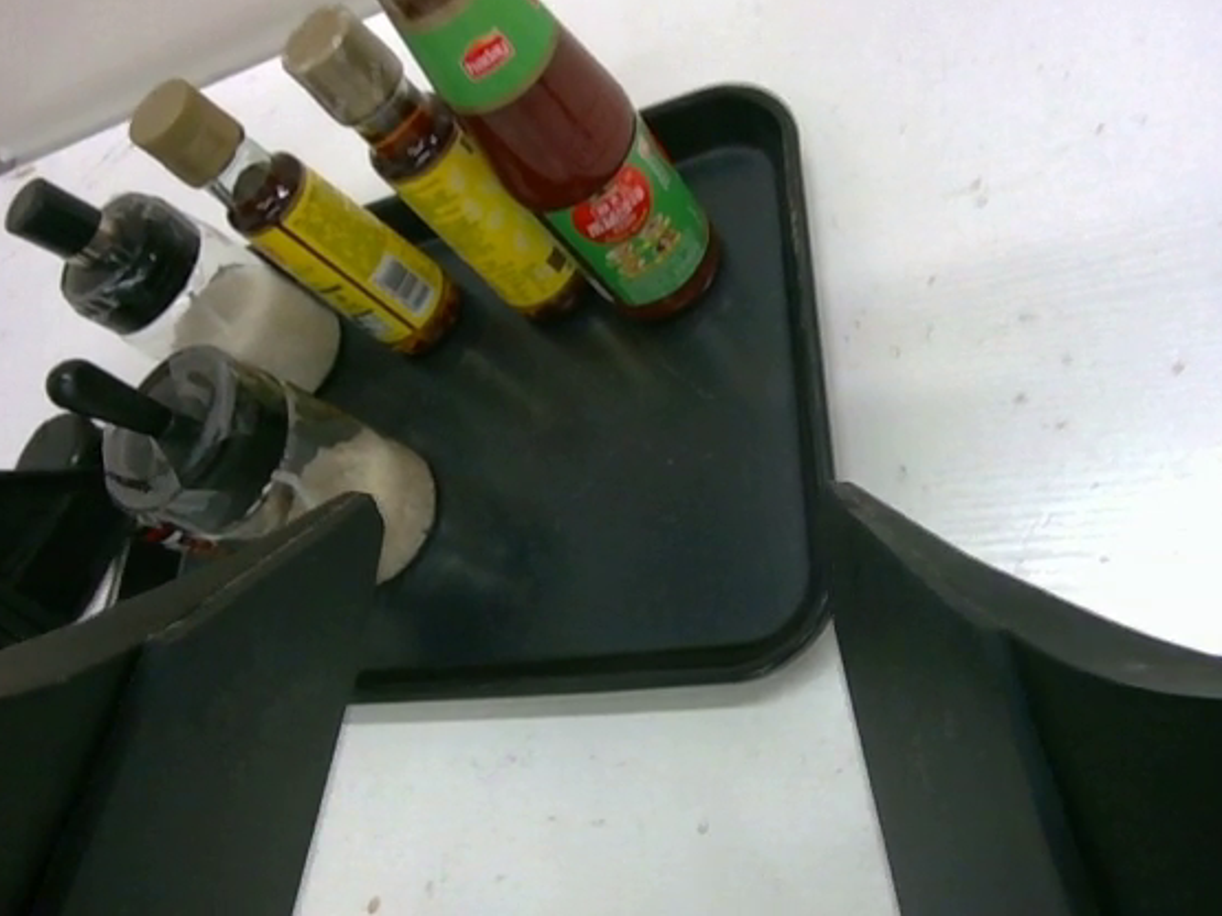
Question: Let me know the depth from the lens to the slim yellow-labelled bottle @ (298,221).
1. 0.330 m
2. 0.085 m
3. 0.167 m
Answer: 1.

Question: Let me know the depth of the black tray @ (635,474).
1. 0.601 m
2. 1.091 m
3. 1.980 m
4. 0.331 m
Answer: 4.

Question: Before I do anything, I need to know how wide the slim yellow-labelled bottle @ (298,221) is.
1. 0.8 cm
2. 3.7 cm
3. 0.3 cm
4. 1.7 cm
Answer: 2.

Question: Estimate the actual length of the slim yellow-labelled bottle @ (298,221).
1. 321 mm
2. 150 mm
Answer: 2.

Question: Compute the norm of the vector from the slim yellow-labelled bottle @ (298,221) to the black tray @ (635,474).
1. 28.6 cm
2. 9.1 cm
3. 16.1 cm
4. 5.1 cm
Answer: 3.

